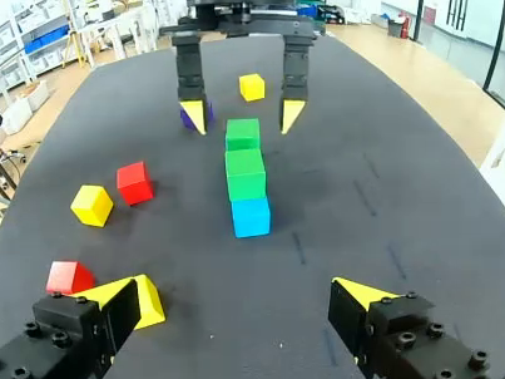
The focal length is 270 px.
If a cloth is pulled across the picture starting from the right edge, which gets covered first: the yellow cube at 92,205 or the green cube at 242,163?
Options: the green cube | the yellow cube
the green cube
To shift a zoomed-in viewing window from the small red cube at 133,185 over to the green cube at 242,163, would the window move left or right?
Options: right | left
right
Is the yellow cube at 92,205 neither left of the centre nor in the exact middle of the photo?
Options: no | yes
no
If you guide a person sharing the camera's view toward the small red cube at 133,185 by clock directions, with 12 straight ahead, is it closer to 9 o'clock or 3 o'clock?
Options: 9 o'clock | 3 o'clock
9 o'clock
